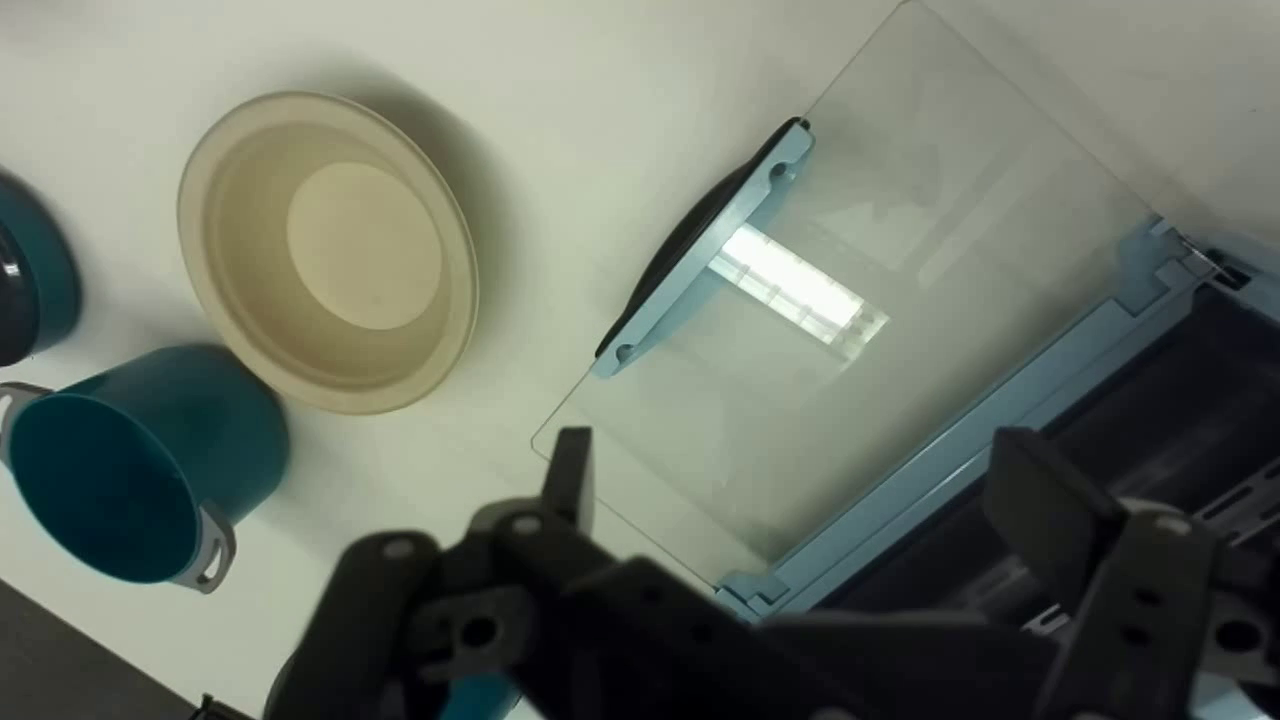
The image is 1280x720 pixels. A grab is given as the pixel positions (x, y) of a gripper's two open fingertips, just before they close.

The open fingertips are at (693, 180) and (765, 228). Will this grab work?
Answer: Yes

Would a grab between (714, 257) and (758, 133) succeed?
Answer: No

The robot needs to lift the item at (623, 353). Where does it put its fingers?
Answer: [[664, 218], [729, 272]]

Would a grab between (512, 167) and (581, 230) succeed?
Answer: No

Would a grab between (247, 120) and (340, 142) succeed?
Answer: No

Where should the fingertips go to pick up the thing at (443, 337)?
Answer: [[266, 80], [318, 180]]

